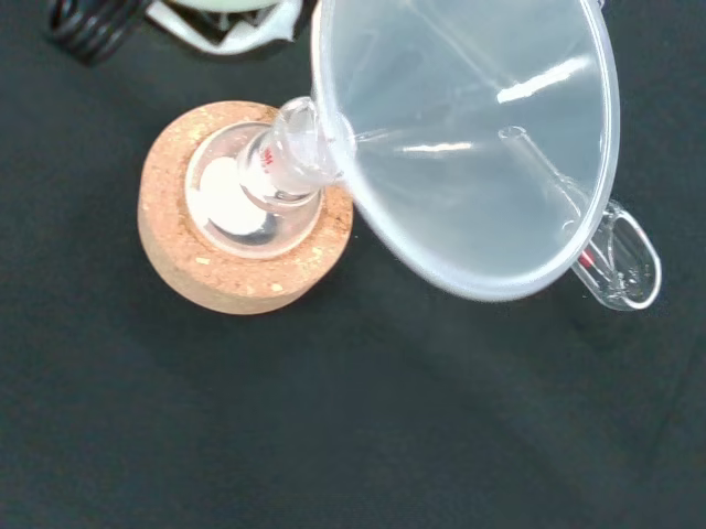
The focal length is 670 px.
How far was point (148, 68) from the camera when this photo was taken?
0.918 feet

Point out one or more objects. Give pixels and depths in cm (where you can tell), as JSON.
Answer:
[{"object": "wide clear cone", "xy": [475, 143]}, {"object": "flask", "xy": [248, 194], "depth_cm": 23.1}]

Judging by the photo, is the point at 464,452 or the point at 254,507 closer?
the point at 254,507

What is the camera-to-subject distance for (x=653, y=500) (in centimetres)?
30.6

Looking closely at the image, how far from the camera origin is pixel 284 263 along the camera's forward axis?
246 millimetres

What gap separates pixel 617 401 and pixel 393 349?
11.4 cm

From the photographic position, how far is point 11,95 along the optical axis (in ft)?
0.84

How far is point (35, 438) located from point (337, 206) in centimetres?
13.2

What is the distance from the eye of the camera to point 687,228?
363mm

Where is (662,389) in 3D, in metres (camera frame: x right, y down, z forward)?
(0.147, 0.060, 0.326)

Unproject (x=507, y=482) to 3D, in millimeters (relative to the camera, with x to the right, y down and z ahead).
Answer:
(63, 91, 283)

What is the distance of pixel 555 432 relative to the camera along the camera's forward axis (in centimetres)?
29.8

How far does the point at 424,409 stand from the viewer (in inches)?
11.00

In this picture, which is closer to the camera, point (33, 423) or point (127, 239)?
point (33, 423)

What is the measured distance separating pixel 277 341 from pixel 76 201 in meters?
0.09

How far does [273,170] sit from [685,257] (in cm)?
24.9

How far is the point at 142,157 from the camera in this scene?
0.880 ft

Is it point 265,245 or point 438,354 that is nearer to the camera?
point 265,245
